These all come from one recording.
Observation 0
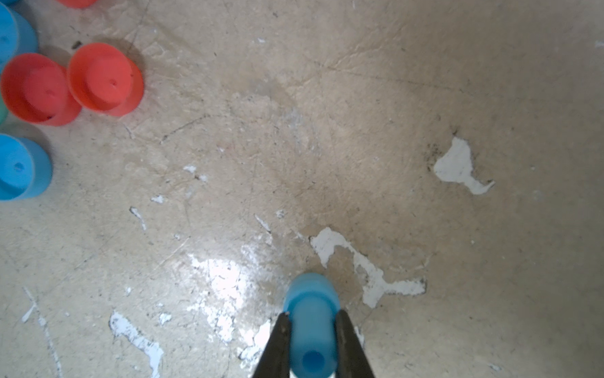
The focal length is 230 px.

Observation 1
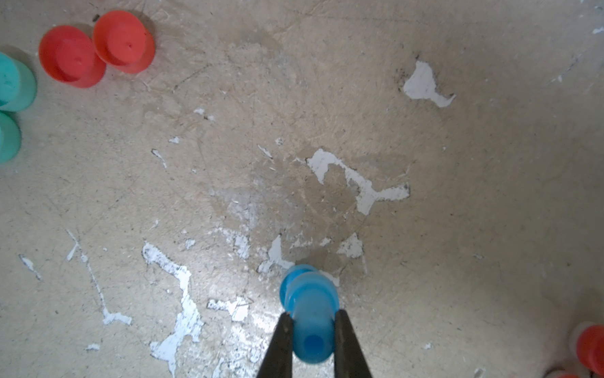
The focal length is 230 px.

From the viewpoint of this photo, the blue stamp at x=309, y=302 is 9.5 centimetres away.
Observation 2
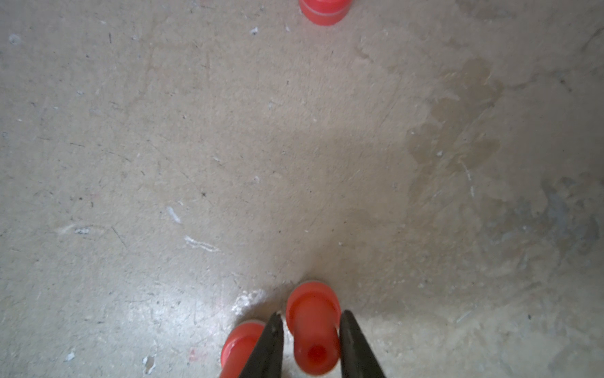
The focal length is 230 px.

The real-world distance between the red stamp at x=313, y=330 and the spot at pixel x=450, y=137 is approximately 10.8 centimetres.
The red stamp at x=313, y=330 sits 8.5 centimetres from the camera.
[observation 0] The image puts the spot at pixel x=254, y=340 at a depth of 11.4 centimetres.
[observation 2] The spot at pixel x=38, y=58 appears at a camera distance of 11.2 centimetres.
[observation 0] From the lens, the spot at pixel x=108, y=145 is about 10.8 centimetres away.
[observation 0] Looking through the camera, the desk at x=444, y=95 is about 10.9 centimetres away.
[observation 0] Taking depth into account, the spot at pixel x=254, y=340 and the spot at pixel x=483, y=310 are 11.8 centimetres apart.
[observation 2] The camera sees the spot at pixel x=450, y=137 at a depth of 11.7 centimetres.
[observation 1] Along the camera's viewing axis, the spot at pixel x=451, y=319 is 13.7 centimetres out.
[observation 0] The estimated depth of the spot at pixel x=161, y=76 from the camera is 10.7 centimetres.
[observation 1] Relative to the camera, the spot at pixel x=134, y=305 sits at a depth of 13.2 centimetres.
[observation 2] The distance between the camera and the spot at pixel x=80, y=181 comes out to 11.5 centimetres.
